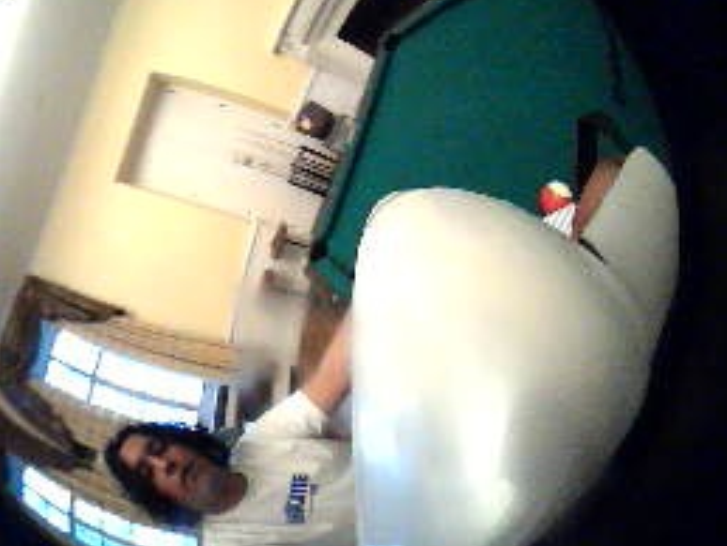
checking depth order, pixel 232,336 or pixel 471,105 nearer the camera? Answer: pixel 471,105
Is it the case that pixel 243,378 is closer to the camera than pixel 387,99? Answer: no
Range to pixel 207,313? Answer: 2.03 m
distance from camera to pixel 133,384? Answer: 1.52 m
how far between pixel 133,384 and pixel 207,313 Answer: 1.42 m
What's the camera's distance to pixel 139,302? Answer: 1.54 m
